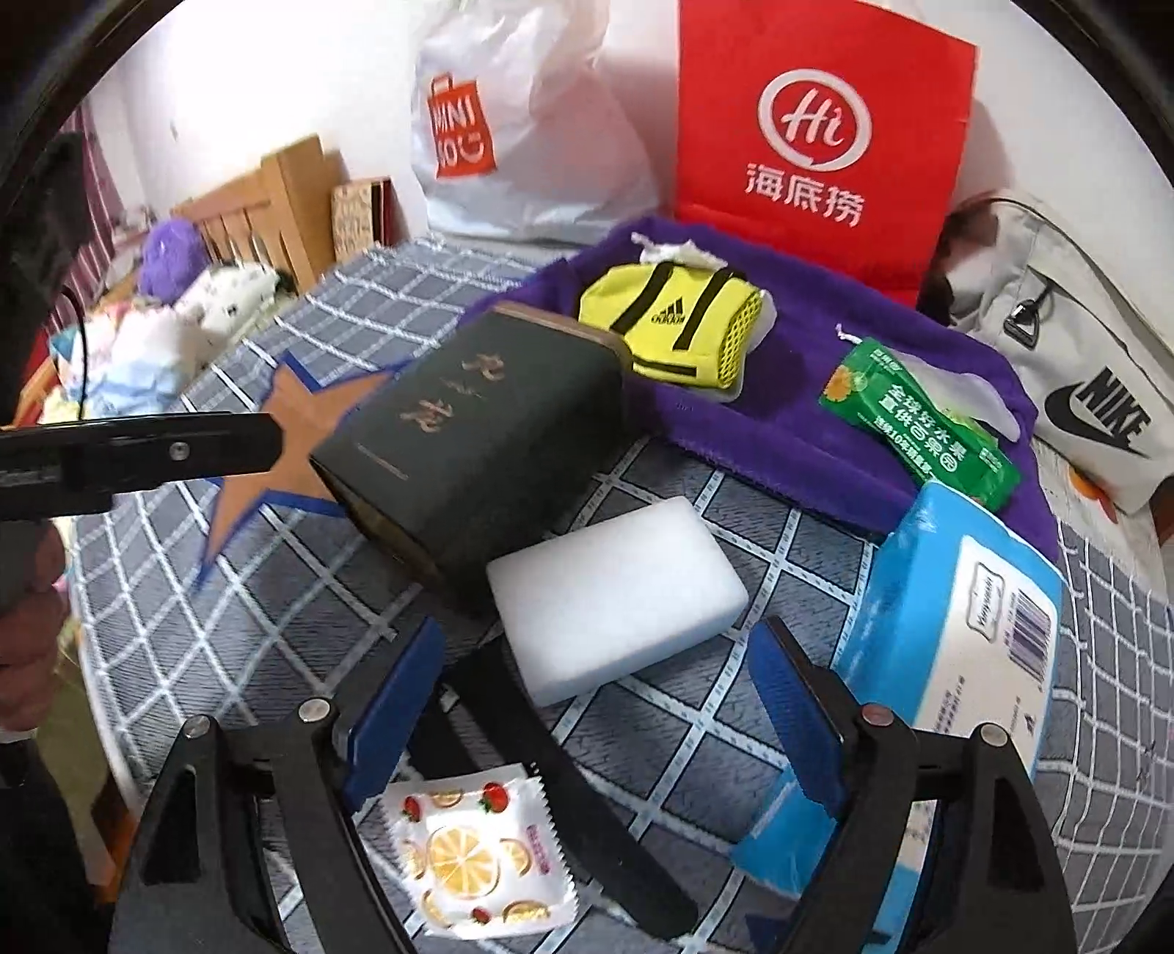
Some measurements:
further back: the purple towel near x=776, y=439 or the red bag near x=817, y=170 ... red bag
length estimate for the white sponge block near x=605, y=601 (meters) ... 0.079
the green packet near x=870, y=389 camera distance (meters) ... 0.218
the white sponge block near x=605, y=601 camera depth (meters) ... 0.145
